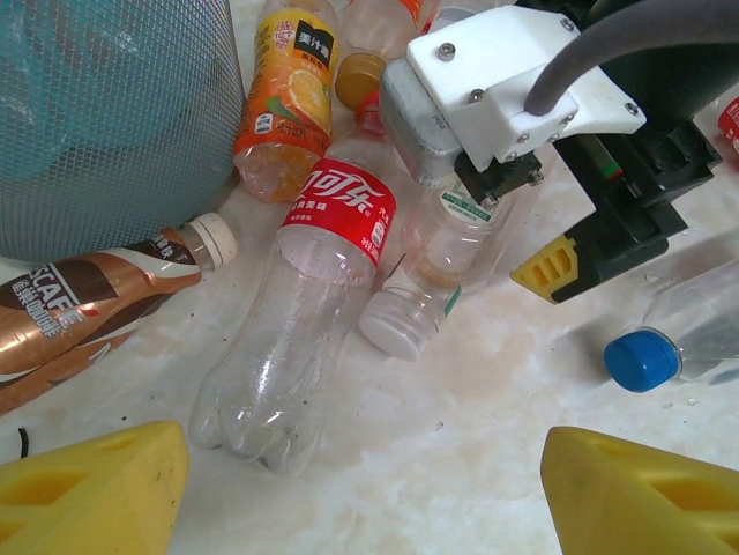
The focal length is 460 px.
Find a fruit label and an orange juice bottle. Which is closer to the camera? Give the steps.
Fruit label: pixel (296, 45), depth ~ 30.2 cm
Orange juice bottle: pixel (283, 138), depth ~ 26.4 cm
Comparison: 26.4 < 30.2
Closer to the camera: orange juice bottle
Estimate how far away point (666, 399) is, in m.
0.265
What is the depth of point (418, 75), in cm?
14.2
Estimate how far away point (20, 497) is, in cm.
6.9
